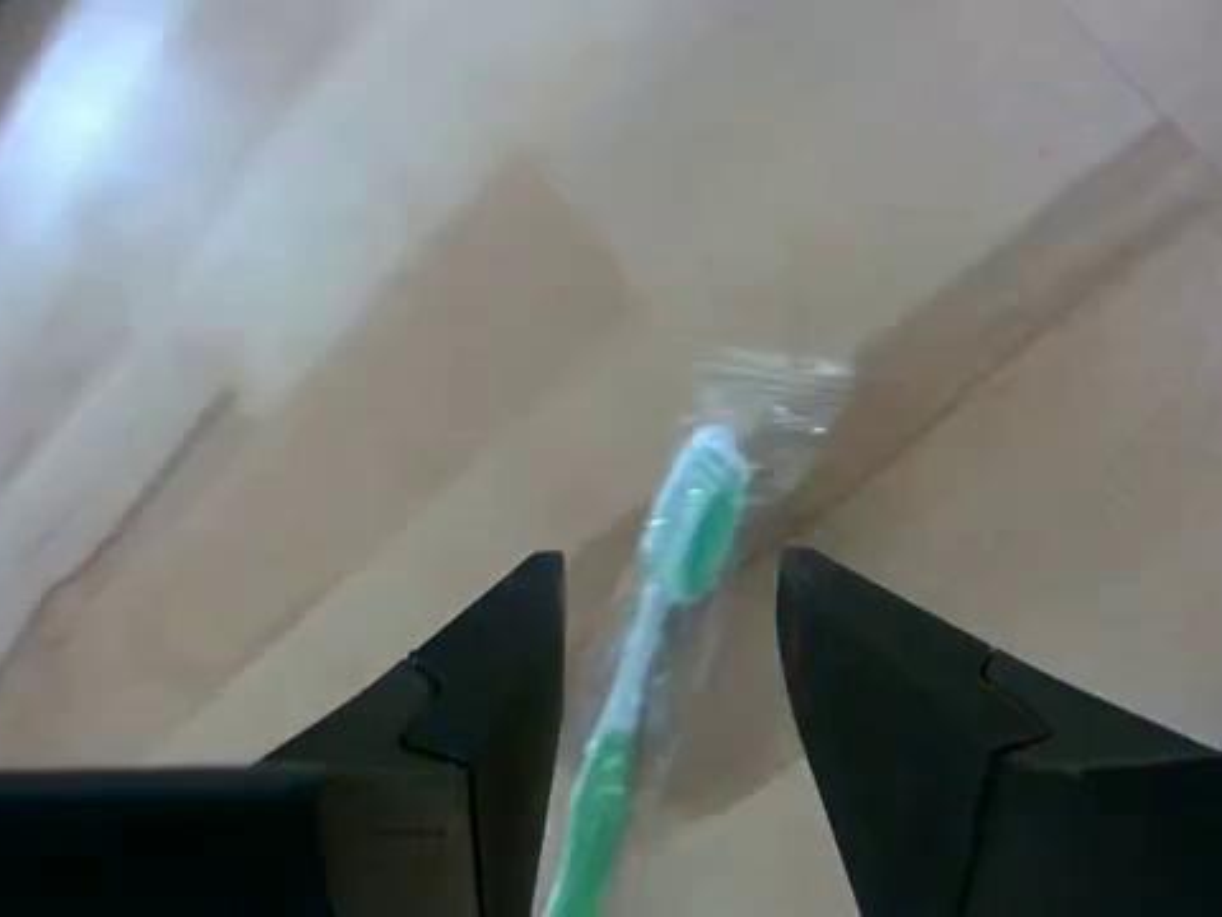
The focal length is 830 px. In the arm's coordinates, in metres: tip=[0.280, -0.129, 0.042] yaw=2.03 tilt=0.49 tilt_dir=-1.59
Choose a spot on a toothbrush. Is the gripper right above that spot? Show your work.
Toothbrush: pixel (698, 508)
Where the gripper would land: (780, 515)
Offset right in the image: about -0.014 m
Offset up in the image: about 0.001 m
Image right, in the arm's axes = (cos(yaw), sin(yaw)) = (cos(2.03), sin(2.03)) = (-0.443, 0.896)
Image up, in the arm's axes = (-sin(yaw), cos(yaw)) = (-0.896, -0.443)
Move = offset right * image right + offset up * image up = -0.014 * (-0.443, 0.896) + 0.001 * (-0.896, -0.443) = (0.005, -0.013) m
Target = tip + move = (0.280, -0.129) + (0.005, -0.013) = (0.285, -0.142) m
Length of the move = sqrt(0.005^2 + (-0.013)^2) = 0.014 m
Lined up (within 0.02 m)? 0.014 < 0.02, so yes
